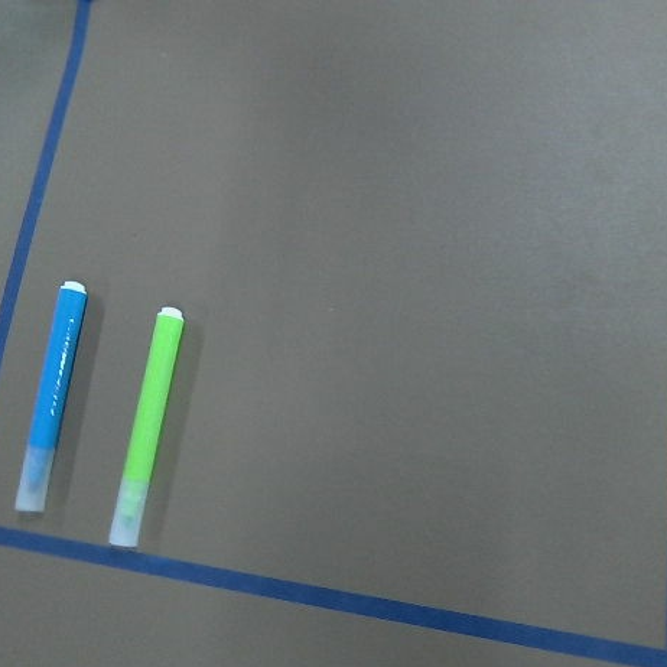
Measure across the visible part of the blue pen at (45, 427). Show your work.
Physical size ≈ 13.5 cm
Edges: (28, 511), (75, 281)
Size in pixels = √((75 - 28)² + (511 - 281)²) = 235 px
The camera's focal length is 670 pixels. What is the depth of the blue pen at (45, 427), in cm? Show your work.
Depth = focal length × physical size / size in pixels = 670 × 13.5 / 235 = 38.5 cm
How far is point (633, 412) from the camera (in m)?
0.347
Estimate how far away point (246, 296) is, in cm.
39.5
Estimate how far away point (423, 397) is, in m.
0.365
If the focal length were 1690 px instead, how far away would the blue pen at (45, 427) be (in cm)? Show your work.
Depth = focal length × physical size / size in pixels = 1690 × 13.5 / 235 = 97.1 cm
